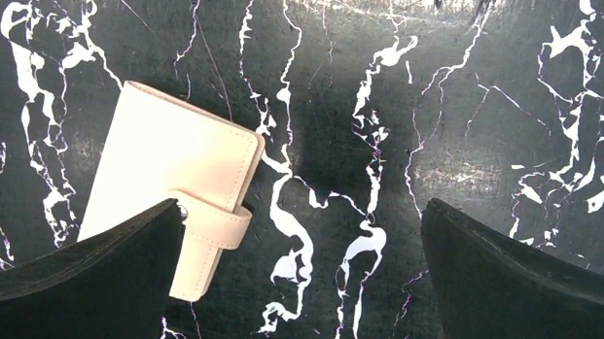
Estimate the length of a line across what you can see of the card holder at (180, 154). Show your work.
Actual size ≈ 8.5 cm
Opposite edges: (99, 165), (246, 228)
Size in pixels = √((246 − 99)² + (228 − 165)²) = 160 px
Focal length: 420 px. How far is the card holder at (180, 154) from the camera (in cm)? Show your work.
Depth = focal length × actual size ÷ size in pixels = 420 × 8.5 ÷ 160 = 22.3 cm
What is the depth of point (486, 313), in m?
0.095
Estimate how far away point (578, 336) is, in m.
0.063
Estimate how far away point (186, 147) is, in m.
0.213
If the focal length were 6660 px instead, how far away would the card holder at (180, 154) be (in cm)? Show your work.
Depth = focal length × actual size ÷ size in pixels = 6660 × 8.5 ÷ 160 = 353.8 cm
